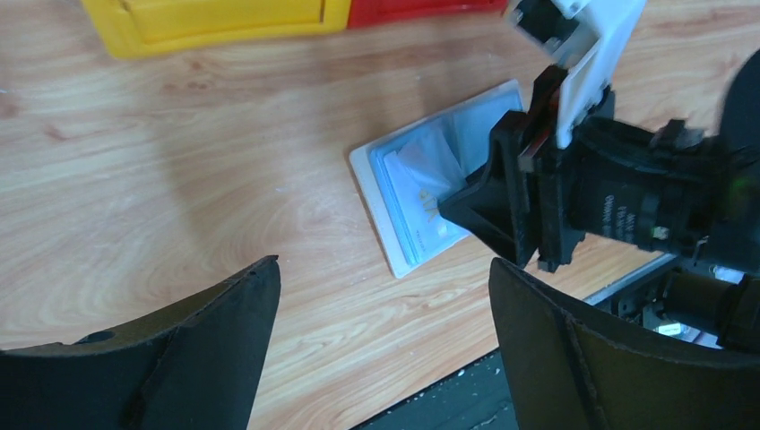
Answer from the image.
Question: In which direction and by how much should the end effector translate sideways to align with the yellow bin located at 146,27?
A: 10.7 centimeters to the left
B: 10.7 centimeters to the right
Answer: A

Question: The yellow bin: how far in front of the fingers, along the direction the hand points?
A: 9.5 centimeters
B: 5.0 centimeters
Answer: A

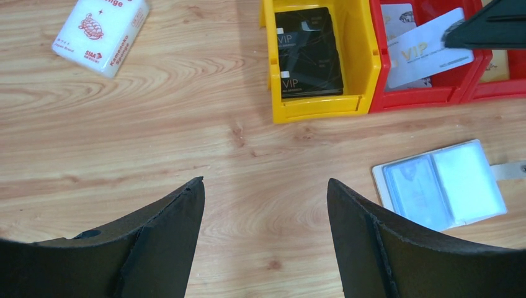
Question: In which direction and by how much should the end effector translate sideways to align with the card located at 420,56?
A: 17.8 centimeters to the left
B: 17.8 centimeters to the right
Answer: B

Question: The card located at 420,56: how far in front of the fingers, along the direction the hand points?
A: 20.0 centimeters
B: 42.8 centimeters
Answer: A

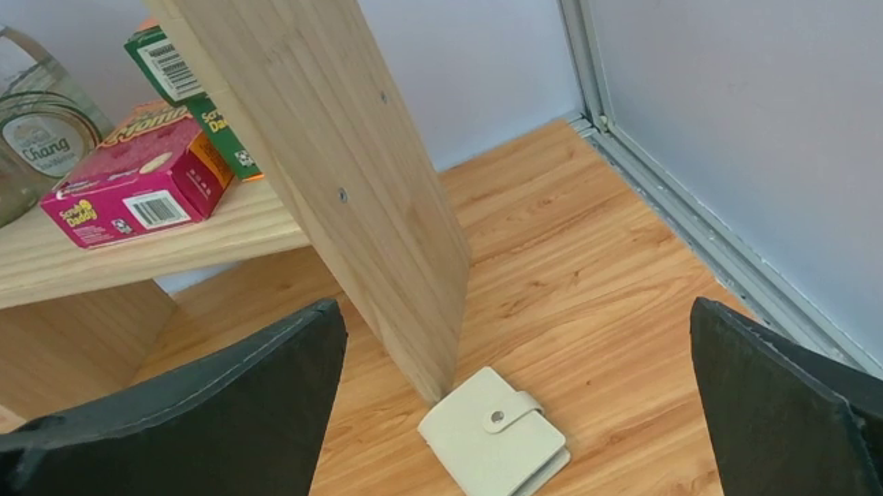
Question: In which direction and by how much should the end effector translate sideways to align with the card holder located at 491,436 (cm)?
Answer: 1.3 centimeters to the left

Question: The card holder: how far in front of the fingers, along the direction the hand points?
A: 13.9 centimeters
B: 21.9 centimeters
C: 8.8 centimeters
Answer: C

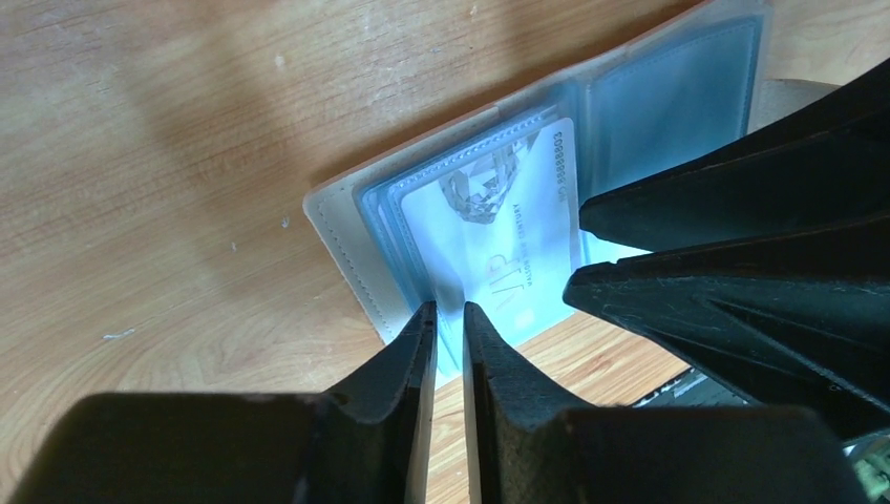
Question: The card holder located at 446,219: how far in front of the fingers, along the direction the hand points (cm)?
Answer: 0.9 centimeters

